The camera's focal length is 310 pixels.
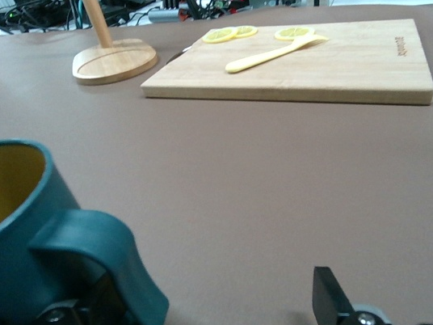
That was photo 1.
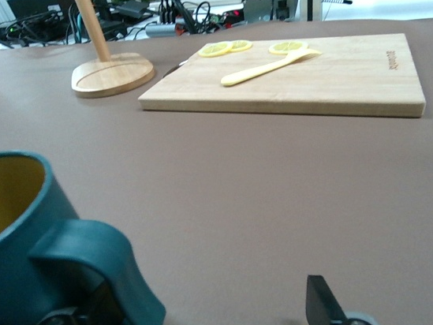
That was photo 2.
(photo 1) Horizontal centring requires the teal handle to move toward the right.
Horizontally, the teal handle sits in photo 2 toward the left.
